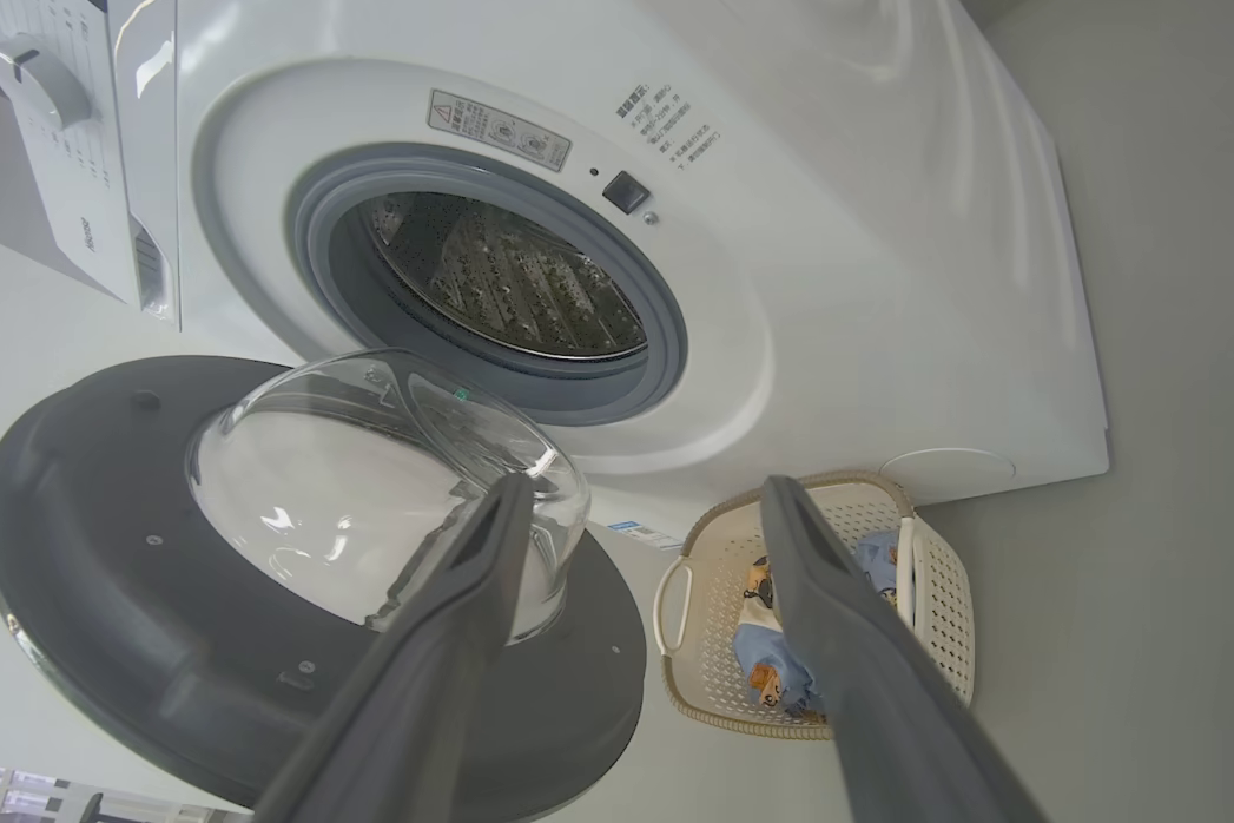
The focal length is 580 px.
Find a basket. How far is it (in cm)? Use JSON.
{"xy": [864, 506], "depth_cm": 56.8}
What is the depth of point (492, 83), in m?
0.285
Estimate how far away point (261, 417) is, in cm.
36.4
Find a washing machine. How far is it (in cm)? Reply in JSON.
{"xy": [671, 193], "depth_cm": 33.9}
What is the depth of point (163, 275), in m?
0.522
